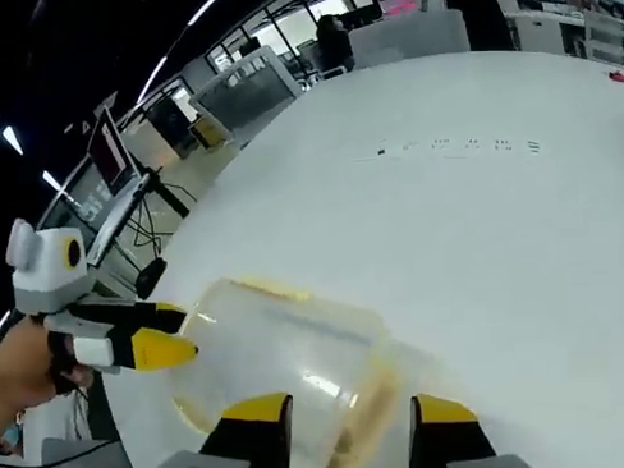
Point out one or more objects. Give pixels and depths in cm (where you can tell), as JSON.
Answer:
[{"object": "monitor", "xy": [106, 150]}, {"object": "container", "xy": [279, 353]}, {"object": "table", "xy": [512, 233], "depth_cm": 18.3}, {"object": "yellow latch", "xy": [367, 414]}]

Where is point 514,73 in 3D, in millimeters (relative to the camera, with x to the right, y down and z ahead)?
(384, -344, 356)

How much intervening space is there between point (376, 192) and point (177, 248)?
0.441m

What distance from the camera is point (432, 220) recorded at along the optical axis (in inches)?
9.38

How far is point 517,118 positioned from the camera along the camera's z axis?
269 millimetres

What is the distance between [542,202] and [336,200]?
0.237m

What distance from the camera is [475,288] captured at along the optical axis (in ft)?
0.573

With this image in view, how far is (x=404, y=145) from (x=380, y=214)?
135 millimetres

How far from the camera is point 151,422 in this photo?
0.846 feet

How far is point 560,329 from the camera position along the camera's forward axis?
0.380ft

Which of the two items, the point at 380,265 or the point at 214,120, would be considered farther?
the point at 214,120

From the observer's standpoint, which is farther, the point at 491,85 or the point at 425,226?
the point at 491,85

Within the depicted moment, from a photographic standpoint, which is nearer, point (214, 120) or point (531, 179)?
point (531, 179)

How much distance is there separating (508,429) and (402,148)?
339mm

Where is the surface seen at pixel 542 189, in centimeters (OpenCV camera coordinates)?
(21.9, -5.1, 18.8)

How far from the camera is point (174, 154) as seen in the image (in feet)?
14.236

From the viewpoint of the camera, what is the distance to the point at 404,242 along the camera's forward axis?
239 mm

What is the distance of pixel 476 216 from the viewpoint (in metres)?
0.214
